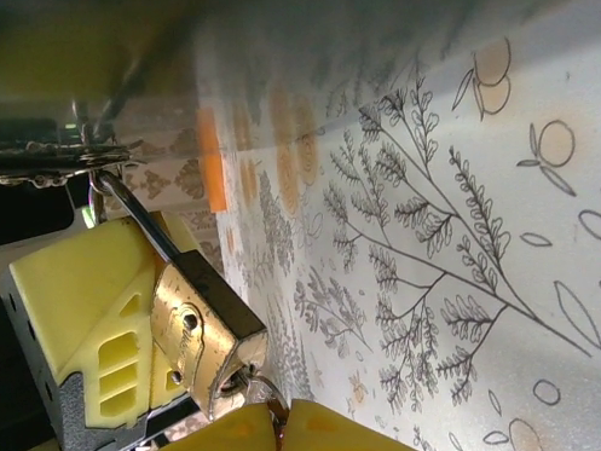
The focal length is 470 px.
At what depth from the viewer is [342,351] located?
0.190m

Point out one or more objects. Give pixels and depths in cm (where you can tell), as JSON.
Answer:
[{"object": "key", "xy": [267, 395]}, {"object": "small brass padlock", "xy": [197, 331], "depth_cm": 9.4}]

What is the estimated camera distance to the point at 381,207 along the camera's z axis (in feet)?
0.446

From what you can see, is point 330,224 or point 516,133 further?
point 330,224

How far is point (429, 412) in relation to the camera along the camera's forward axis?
0.407 feet

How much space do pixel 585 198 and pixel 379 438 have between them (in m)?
0.047

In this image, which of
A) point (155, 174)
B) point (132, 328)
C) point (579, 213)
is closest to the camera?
point (579, 213)

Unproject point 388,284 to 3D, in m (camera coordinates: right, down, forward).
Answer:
(0.025, 0.017, 0.139)

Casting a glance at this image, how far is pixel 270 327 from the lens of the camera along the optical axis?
1.207 ft

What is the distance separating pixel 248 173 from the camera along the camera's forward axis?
0.357 meters

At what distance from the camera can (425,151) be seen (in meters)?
0.109

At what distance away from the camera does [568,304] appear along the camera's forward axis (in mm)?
74

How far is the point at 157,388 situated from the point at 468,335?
8.9 cm

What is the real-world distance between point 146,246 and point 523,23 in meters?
0.085

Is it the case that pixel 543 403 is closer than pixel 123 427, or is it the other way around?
pixel 543 403

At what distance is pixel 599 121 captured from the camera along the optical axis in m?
0.065

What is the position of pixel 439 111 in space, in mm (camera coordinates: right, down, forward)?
(29, -24, 101)
